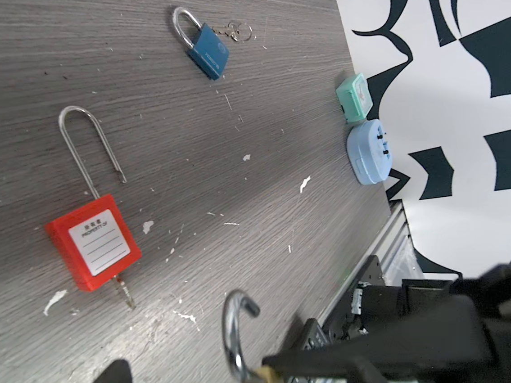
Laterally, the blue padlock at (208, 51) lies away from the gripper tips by two centimetres left.
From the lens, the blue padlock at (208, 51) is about twenty-nine centimetres away.
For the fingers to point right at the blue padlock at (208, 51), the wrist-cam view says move up.
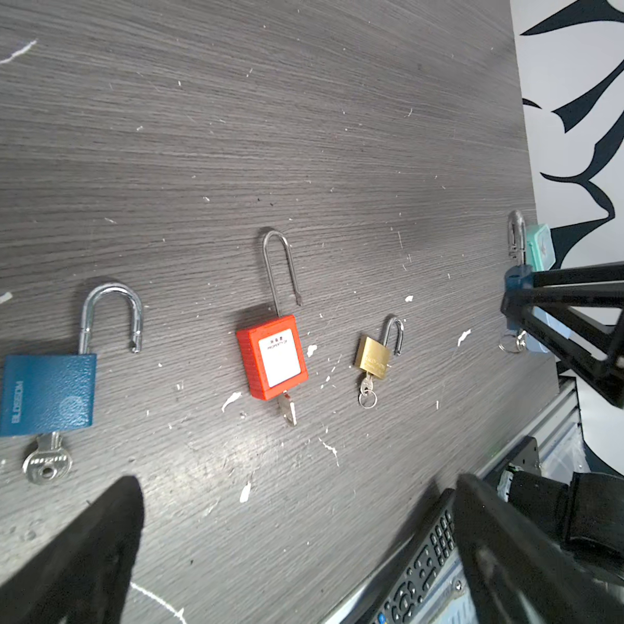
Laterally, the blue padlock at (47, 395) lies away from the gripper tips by twelve centimetres left.
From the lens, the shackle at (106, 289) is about nineteen centimetres away.
